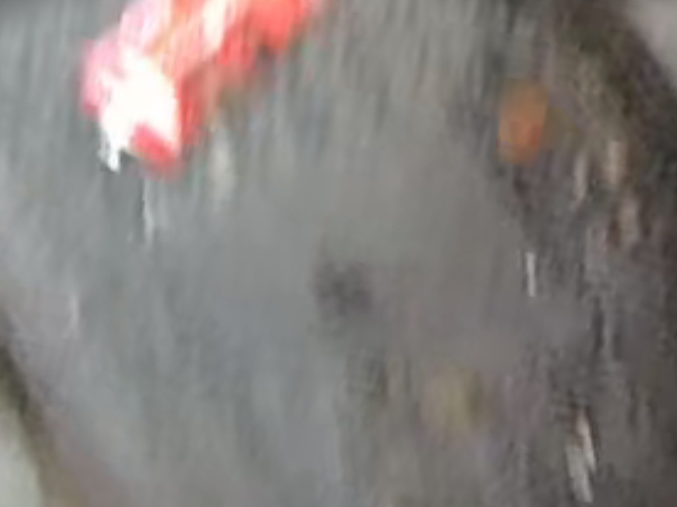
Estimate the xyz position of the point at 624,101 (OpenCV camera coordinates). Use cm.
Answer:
(12.5, -6.7, 70.6)

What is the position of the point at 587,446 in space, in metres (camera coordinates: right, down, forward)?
(0.102, 0.080, 0.658)

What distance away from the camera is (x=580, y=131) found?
2.306 ft

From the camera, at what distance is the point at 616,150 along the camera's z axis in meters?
0.693

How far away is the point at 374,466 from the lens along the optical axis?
0.665m

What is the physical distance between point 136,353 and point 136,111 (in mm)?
101

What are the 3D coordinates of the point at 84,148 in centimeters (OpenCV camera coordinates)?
(-10.8, -4.5, 71.4)

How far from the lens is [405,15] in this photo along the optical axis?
0.724m

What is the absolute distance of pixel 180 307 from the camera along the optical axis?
69.3 centimetres

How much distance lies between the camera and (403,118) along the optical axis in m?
0.711

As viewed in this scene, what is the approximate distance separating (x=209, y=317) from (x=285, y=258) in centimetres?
4.1

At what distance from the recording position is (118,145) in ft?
2.186

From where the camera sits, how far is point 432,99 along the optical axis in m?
0.714

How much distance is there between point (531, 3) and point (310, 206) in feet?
0.448

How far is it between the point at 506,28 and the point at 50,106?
0.665 feet

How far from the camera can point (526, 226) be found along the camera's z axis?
27.42 inches

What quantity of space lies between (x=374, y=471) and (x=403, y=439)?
1.8cm

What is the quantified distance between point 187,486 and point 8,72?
0.202m
